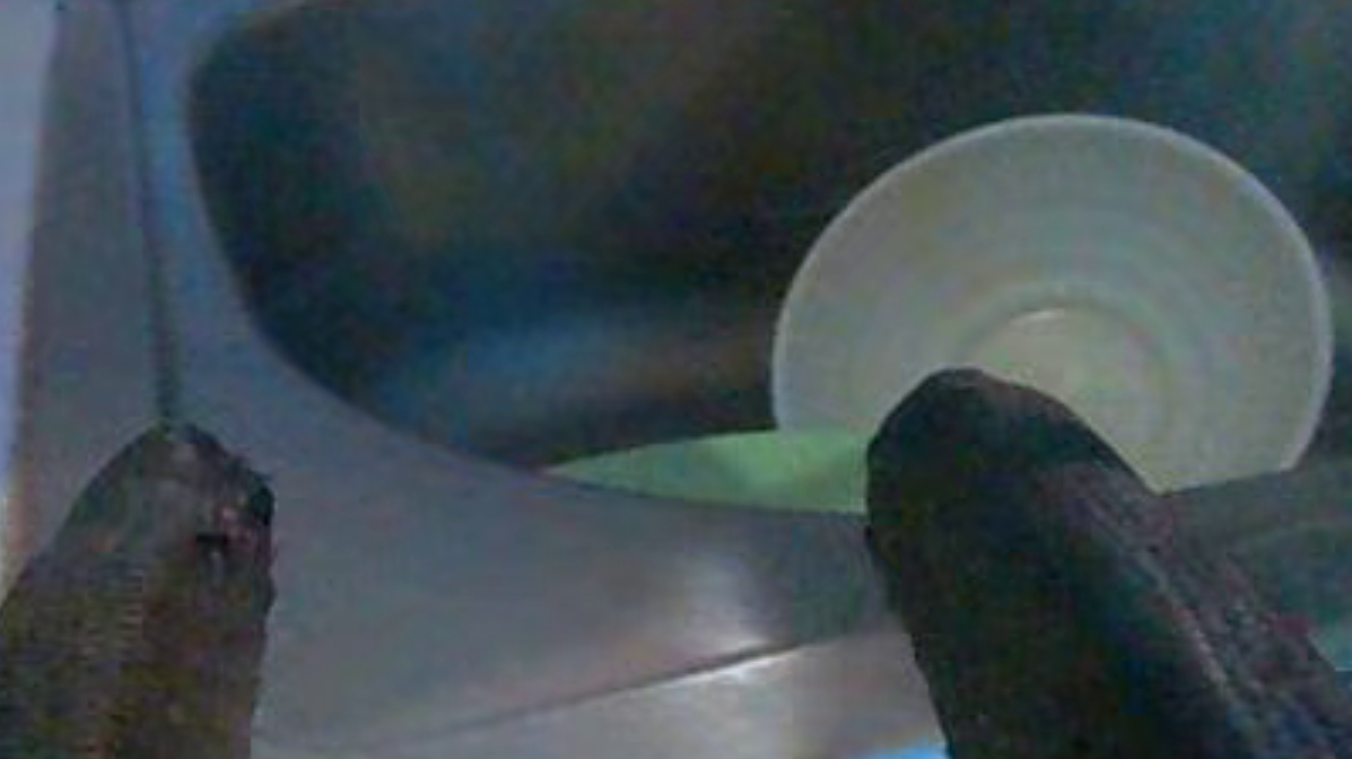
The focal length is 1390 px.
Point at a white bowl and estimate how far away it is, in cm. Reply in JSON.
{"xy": [1052, 296], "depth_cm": 47.0}
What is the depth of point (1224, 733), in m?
0.065
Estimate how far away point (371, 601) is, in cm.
16.5
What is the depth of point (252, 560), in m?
0.105
